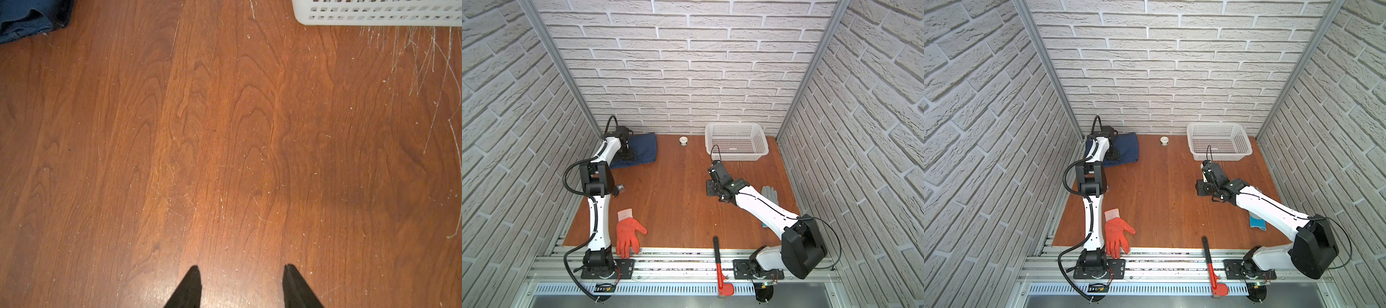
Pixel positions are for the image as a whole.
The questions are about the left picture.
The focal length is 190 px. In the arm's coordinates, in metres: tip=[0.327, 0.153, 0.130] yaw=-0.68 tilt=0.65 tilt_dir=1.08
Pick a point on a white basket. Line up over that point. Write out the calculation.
White basket: at (423, 19)
Spot straight below the gripper: (256, 235)
Error right in the picture ≈ 0.186 m
Error up in the picture ≈ 0.216 m
Picture right, in the arm's axes = (cos(yaw), sin(yaw)) = (cos(-0.68), sin(-0.68)) = (0.778, -0.629)
Picture up, in the arm's axes = (-sin(yaw), cos(yaw)) = (0.629, 0.778)
Move = error right × picture right + error up × picture up = 0.186 × (0.778, -0.629) + 0.216 × (0.629, 0.778) = (0.281, 0.051) m
New position = tip + move = (0.327, 0.153) + (0.281, 0.051) = (0.608, 0.204) m
Distance to move = √(0.281² + 0.051²) = 0.286 m
Lined up before moving (within 0.02 m)? 0.286 ≥ 0.02, so no
